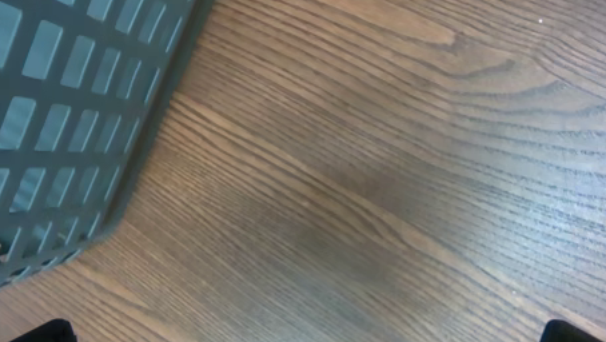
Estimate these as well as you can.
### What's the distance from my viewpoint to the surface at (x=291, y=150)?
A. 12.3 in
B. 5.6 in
A

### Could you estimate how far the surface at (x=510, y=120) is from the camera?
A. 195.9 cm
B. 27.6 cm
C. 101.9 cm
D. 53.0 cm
B

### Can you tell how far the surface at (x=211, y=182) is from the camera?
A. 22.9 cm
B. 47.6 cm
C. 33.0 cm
C

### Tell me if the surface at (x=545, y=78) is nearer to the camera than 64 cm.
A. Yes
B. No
A

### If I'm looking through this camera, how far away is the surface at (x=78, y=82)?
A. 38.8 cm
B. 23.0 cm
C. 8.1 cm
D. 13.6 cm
B

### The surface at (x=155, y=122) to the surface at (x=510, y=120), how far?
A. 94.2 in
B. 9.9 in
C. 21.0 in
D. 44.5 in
B

